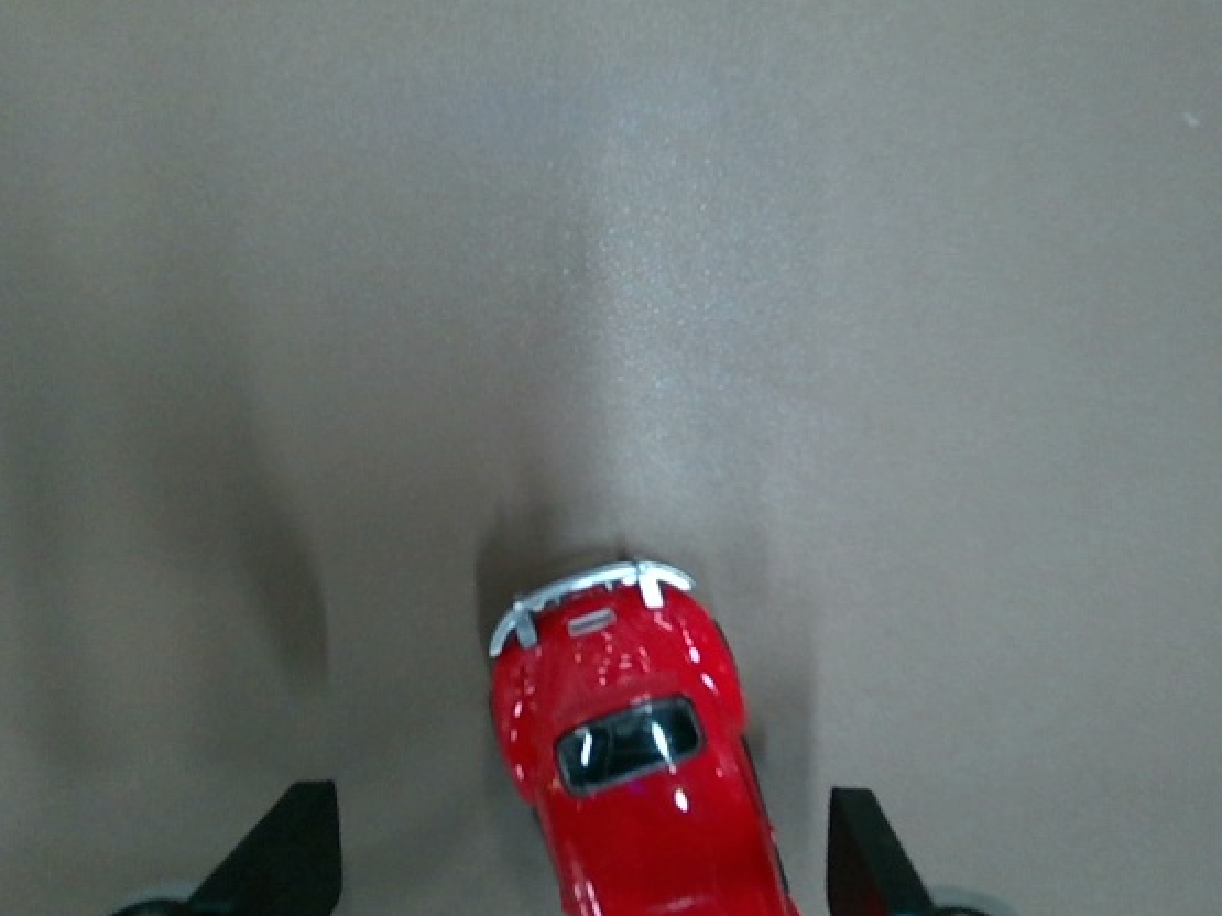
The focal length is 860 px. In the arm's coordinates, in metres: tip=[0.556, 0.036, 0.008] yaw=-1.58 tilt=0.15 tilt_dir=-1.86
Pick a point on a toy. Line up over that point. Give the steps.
Toy: pixel (655, 831)
Spot straight below the gripper: (592, 811)
Offset right in the picture ~ 0.009 m
Offset up in the picture ~ 0.007 m, after correcting for the viewing angle (in raw pixels, the point is below the landing spot)
Picture right, in the arm's axes = (cos(yaw), sin(yaw)) = (cos(-1.58), sin(-1.58)) = (-0.009, -1.000)
Picture up, in the arm's axes = (-sin(yaw), cos(yaw)) = (1.000, -0.009)
Move = offset right * picture right + offset up * picture up = 0.009 * (-0.009, -1.000) + 0.007 * (1.000, -0.009) = (0.007, -0.009) m
New position = tip + move = (0.556, 0.036) + (0.007, -0.009) = (0.563, 0.027) m
Distance to move = sqrt(0.007**2 + (-0.009)**2) = 0.011 m
Already lined up (within 0.02 m)? 0.011 < 0.02, so yes
